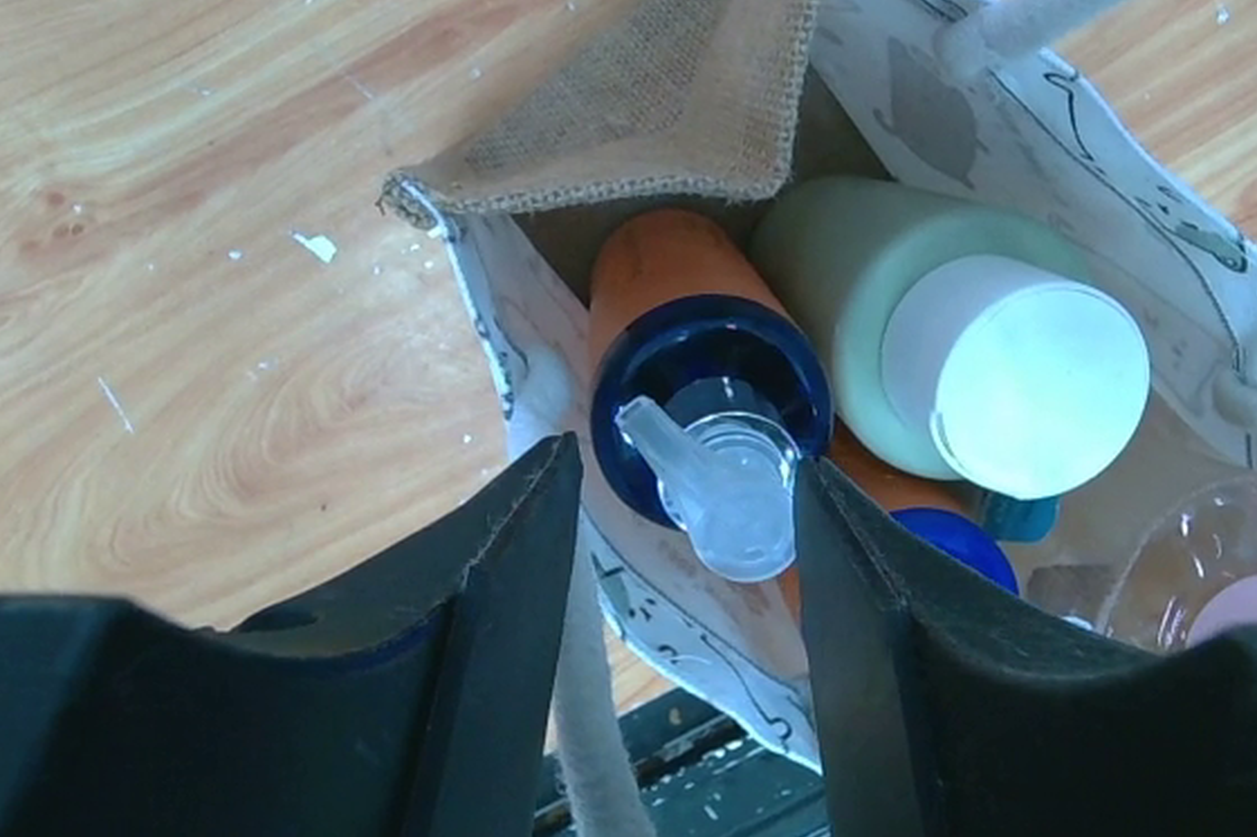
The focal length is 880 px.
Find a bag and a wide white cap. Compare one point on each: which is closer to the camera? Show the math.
Bag: at (1249, 373), depth ≈ 20.4 cm
Wide white cap: at (1020, 364), depth ≈ 17.7 cm
Comparison: 17.7 < 20.4
Answer: wide white cap
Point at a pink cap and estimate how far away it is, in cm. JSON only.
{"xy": [1253, 600], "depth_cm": 17.4}
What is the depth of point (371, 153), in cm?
29.8
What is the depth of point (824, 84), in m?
0.305
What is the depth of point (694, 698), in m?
0.377
